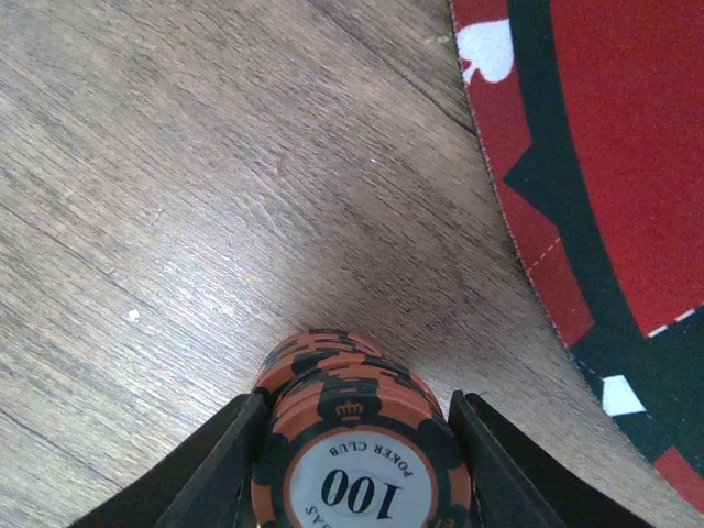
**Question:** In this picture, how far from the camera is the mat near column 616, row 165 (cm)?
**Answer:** About 10.1 centimeters

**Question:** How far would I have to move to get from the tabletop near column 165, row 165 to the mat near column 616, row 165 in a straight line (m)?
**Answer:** About 0.110 meters

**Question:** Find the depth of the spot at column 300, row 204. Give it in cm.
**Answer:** About 10.8 centimeters

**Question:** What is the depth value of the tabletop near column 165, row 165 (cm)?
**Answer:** About 10.6 centimeters

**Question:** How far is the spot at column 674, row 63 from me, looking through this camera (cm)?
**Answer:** About 9.7 centimeters

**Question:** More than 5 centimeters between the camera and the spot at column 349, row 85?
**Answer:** Yes

